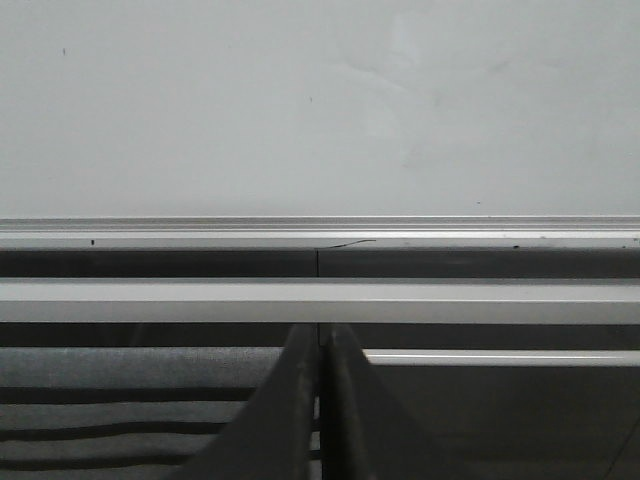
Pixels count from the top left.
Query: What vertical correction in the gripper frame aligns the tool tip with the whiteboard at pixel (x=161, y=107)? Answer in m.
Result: Go 0.040 metres up.
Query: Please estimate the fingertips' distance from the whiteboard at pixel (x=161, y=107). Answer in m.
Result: Around 0.158 metres to the whiteboard at pixel (x=161, y=107).
